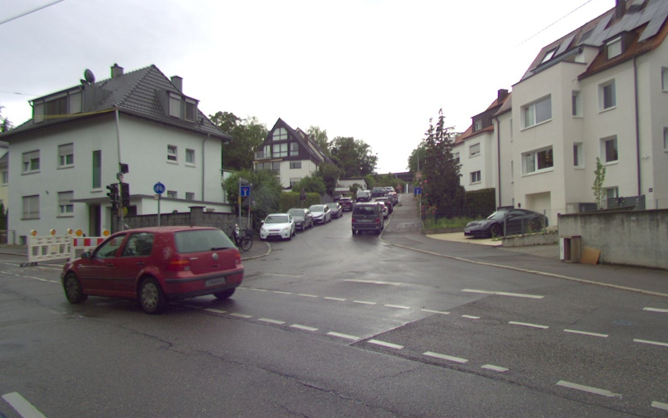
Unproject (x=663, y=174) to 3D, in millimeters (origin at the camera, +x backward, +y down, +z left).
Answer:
(-21043, -1692, -16441)

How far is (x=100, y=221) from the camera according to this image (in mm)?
23729

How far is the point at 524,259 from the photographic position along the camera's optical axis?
1400cm

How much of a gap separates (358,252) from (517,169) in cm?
1581

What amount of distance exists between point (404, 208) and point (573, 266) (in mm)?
41310

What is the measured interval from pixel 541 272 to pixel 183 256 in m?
8.43

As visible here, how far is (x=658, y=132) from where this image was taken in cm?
2114

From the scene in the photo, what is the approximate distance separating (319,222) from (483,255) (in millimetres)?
20927

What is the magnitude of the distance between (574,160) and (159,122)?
2483 cm

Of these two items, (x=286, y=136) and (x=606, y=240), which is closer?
(x=606, y=240)

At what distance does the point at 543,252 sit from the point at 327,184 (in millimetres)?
39250

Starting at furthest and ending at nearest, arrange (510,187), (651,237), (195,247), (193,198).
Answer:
(510,187) → (193,198) → (651,237) → (195,247)

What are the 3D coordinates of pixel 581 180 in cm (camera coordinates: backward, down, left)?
(-2477, -165, -1451)

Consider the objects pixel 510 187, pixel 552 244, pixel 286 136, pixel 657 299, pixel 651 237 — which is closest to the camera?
pixel 657 299

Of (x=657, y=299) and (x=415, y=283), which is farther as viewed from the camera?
(x=415, y=283)

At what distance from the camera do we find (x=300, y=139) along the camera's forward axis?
78.1m

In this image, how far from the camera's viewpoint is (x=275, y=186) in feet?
99.9

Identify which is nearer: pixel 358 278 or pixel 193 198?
pixel 358 278

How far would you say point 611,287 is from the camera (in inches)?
328

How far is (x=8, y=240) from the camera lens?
1201 inches

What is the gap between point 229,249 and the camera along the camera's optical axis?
258 inches

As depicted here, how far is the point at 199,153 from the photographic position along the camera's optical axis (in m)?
29.7

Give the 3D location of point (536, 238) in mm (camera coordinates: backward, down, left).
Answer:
(-17837, 1199, -8531)
